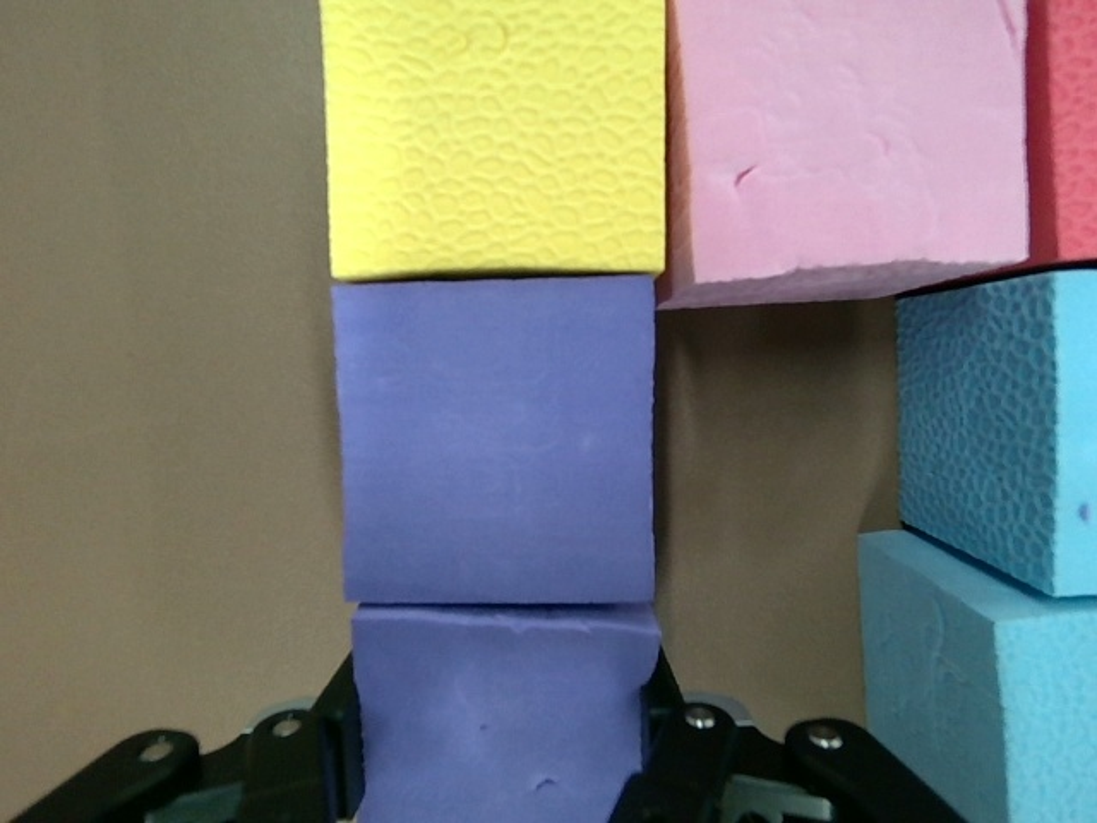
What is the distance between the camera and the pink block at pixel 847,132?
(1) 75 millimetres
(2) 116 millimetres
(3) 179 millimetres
2
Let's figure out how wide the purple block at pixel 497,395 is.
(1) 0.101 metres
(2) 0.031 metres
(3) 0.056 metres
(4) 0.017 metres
3
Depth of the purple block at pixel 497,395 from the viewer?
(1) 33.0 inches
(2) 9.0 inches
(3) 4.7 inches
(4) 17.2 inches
3
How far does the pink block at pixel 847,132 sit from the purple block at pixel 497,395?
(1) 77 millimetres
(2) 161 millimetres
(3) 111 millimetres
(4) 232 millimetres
1
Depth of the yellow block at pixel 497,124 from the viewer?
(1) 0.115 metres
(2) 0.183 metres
1
